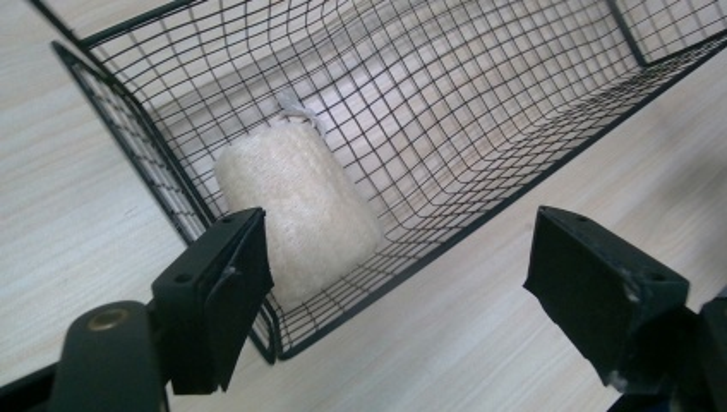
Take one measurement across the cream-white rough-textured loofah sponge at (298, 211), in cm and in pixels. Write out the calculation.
Physical size ≈ 7.8 cm
Opposite edges: (252, 132), (339, 281)
Apparent size = √((339 - 252)² + (281 - 132)²) = 173 px
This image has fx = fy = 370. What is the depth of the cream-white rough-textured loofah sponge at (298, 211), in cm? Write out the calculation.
Depth = focal length × physical size / apparent size = 370 × 7.8 / 173 = 16.7 cm
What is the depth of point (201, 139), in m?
0.22
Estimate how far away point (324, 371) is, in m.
0.23
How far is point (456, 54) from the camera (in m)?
0.27
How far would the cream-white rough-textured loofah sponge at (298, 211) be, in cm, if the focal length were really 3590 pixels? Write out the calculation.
Depth = focal length × physical size / apparent size = 3590 × 7.8 / 173 = 161.9 cm
